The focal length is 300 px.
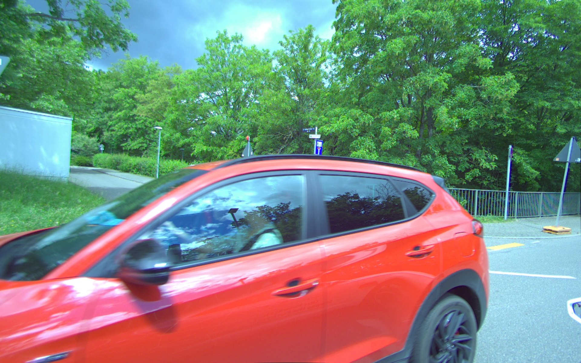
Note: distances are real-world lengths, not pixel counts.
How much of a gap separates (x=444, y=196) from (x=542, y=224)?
10.2 metres

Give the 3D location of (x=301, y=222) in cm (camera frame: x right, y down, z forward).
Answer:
(8, 37, 294)

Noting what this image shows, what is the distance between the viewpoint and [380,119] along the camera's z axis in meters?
13.7

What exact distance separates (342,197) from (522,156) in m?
15.8

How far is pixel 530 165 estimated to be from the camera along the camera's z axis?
1479cm

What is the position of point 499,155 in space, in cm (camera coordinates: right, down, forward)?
(1053, -140, 1520)

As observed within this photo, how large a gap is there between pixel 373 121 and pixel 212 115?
16420 millimetres

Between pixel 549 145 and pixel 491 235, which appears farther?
pixel 549 145

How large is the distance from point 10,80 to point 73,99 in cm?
2130

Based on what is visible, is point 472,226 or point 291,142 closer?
point 472,226

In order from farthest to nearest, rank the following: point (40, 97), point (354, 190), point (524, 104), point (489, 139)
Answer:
point (40, 97) > point (489, 139) > point (524, 104) > point (354, 190)

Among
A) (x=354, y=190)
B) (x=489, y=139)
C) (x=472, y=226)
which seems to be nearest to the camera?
(x=354, y=190)

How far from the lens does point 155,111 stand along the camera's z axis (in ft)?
126

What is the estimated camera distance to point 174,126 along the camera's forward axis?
101ft

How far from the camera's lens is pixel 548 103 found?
13236mm

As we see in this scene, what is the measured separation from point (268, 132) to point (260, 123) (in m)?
1.78

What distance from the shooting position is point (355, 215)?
6.59 ft

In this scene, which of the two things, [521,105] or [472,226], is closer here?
[472,226]

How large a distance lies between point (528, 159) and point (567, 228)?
496 centimetres

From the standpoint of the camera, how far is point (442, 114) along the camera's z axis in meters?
11.7

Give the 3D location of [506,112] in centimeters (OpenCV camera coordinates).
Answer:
(978, -314, 1366)

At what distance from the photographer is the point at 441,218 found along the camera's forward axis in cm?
227

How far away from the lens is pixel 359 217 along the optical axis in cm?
200
